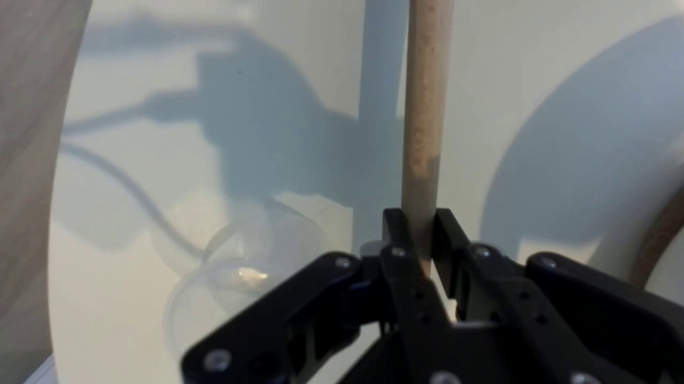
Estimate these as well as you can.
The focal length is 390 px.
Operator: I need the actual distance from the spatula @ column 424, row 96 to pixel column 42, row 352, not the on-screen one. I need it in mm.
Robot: 1566
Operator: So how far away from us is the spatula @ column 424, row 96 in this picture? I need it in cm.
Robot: 14.2
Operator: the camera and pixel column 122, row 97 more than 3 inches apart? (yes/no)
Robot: yes
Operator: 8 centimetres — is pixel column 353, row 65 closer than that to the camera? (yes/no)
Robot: no
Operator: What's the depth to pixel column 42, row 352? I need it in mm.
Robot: 1236
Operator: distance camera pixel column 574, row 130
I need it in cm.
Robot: 18.6
